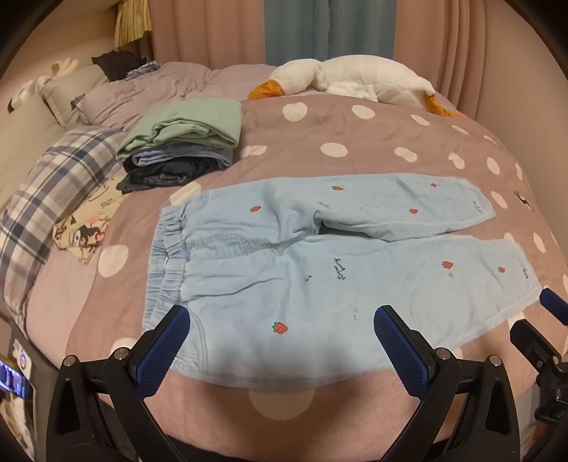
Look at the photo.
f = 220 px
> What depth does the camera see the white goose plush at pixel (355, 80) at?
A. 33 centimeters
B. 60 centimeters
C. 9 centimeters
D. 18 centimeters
B
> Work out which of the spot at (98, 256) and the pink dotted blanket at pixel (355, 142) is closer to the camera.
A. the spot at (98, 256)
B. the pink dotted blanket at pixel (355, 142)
A
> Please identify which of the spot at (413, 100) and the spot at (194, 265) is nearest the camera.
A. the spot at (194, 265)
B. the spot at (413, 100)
A
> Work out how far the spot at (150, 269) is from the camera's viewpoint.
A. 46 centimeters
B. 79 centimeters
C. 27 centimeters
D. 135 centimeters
C
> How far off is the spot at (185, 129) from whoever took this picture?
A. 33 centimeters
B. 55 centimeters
A
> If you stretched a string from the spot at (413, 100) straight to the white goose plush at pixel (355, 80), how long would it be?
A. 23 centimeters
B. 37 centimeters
A
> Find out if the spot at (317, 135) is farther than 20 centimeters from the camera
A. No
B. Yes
B
